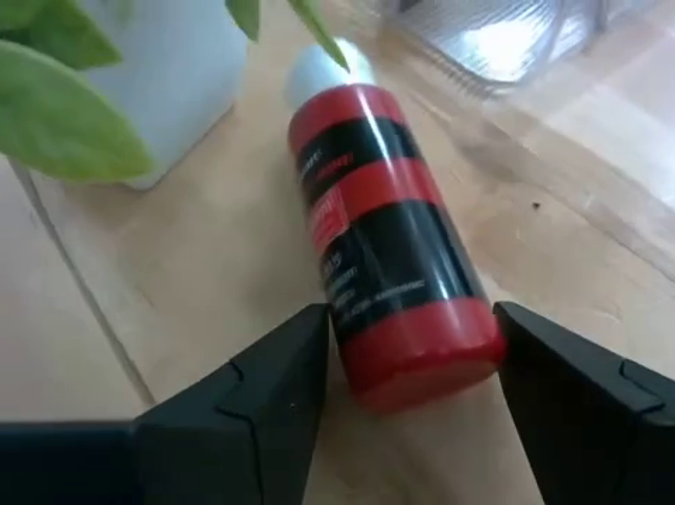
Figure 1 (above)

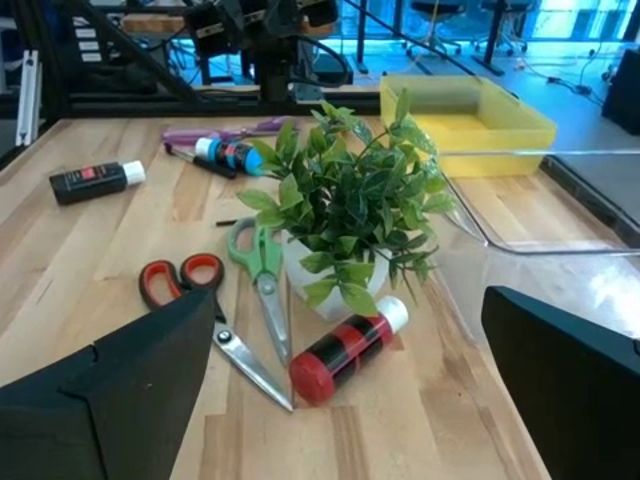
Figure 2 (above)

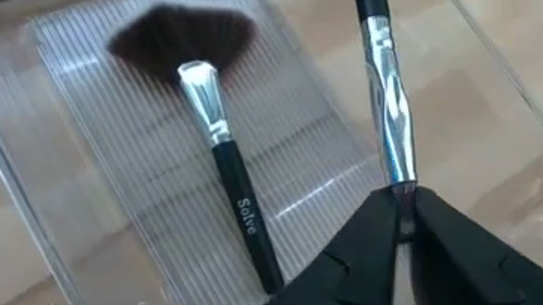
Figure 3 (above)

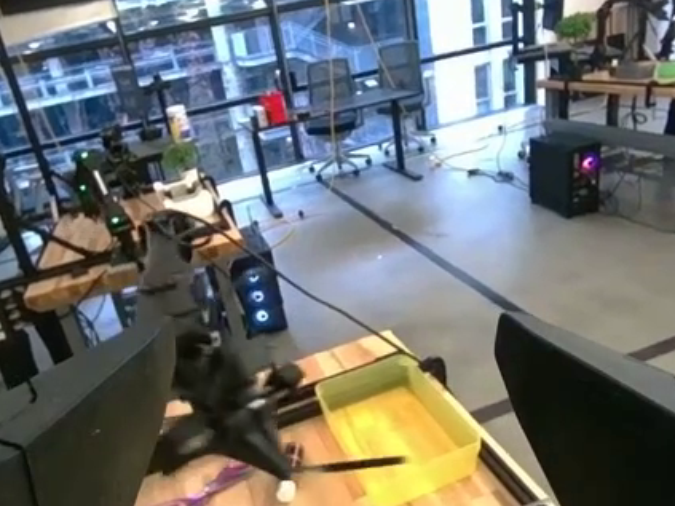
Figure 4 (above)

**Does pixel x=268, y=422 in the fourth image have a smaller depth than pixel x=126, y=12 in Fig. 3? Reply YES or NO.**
NO

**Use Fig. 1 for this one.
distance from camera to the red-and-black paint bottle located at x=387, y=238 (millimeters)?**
96

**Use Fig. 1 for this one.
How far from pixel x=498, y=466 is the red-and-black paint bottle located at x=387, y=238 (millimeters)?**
57

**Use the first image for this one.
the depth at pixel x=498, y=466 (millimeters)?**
100

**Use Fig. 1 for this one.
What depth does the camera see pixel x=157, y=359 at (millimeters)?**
120

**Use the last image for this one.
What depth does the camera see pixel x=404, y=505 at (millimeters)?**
760

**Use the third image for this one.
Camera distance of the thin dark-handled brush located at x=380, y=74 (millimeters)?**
105

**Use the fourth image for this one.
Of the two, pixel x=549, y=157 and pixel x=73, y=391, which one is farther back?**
pixel x=549, y=157

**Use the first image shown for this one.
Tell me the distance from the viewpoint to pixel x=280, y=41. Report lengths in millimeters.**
181

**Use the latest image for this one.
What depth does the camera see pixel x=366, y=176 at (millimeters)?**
5190

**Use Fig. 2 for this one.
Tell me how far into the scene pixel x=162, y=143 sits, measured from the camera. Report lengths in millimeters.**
641

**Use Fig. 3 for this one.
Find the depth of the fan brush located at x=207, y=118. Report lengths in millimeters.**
236

